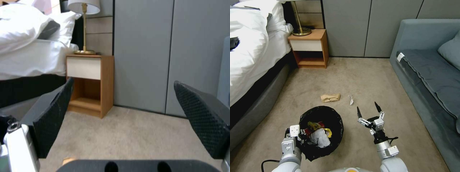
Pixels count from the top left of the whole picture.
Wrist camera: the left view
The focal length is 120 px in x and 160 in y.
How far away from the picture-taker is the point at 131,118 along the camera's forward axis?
42.84 inches

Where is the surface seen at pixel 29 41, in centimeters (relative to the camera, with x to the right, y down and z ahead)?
(-58.2, -22.7, 78.7)

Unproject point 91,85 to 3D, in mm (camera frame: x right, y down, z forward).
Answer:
(-269, -6, 1368)

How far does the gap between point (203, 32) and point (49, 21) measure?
130.7 cm

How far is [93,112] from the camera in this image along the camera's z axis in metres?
1.106

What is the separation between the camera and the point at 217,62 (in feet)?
3.180

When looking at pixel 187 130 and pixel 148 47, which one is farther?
pixel 148 47

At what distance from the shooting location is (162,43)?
1.090m

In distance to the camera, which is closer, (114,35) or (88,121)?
(88,121)

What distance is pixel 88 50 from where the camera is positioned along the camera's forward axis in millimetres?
1210

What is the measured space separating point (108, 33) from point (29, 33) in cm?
71.0

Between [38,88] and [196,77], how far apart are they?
1.346m

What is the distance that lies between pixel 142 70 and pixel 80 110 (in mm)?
694

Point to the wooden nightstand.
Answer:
(90, 81)

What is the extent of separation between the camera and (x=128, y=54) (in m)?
1.211

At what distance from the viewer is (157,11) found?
1.067m

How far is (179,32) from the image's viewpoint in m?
1.033
